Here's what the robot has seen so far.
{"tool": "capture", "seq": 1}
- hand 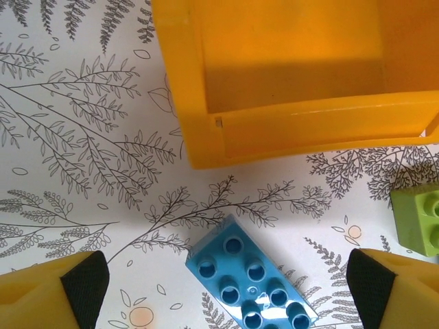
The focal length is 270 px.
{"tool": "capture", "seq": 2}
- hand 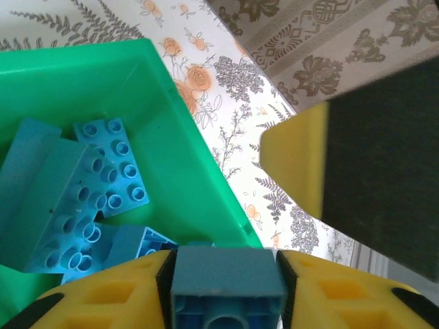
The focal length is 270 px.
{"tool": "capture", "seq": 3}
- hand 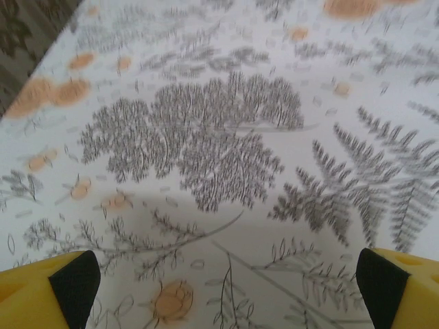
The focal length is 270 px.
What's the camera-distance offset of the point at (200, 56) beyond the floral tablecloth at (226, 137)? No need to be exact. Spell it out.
Four centimetres.

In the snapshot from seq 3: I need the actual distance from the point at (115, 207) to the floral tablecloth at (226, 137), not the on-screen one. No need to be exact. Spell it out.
Eight centimetres.

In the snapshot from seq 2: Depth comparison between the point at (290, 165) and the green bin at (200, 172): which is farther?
The green bin at (200, 172).

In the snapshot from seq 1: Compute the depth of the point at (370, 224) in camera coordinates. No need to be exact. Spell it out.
Fifteen centimetres.

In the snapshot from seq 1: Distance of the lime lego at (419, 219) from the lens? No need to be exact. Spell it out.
Thirteen centimetres.

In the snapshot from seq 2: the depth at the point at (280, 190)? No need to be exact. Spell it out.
Thirty-one centimetres.

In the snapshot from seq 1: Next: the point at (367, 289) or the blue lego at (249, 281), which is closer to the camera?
The point at (367, 289).

